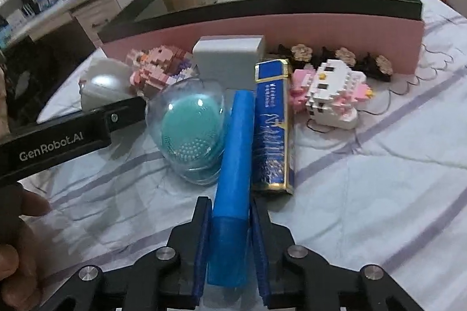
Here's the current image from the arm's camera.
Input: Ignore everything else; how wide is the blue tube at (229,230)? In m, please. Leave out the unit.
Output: 0.014
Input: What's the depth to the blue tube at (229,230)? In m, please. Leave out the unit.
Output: 0.099
